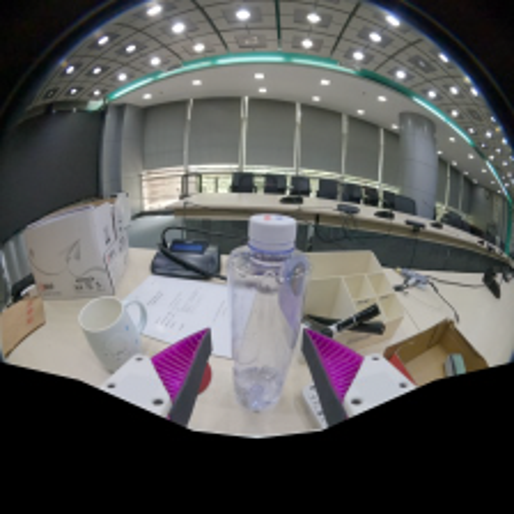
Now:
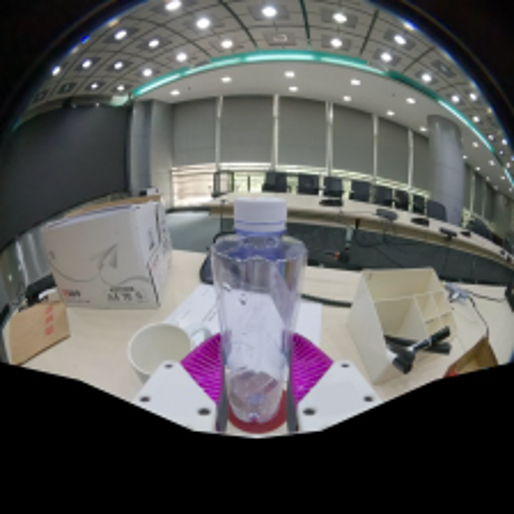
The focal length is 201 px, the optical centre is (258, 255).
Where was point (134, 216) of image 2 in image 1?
[92, 215]
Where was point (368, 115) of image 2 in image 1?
[337, 115]
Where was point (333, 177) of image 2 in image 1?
[301, 177]
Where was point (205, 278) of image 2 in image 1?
[154, 270]
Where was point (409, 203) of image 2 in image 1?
[379, 199]
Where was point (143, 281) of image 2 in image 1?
[100, 271]
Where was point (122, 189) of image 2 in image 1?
[94, 194]
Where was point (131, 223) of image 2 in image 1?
[90, 221]
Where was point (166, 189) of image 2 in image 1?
[136, 193]
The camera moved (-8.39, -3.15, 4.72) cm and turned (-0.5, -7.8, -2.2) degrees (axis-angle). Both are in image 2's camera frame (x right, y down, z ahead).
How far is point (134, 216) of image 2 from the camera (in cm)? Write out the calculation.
Same point in image 1: (92, 215)
Lens distortion: too large to triangulate
Depth by eye ≈ 30.2 cm
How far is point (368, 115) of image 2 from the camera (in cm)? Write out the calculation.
Same point in image 1: (337, 115)
Lens distortion: too large to triangulate
Depth by eye ≈ 360.0 cm
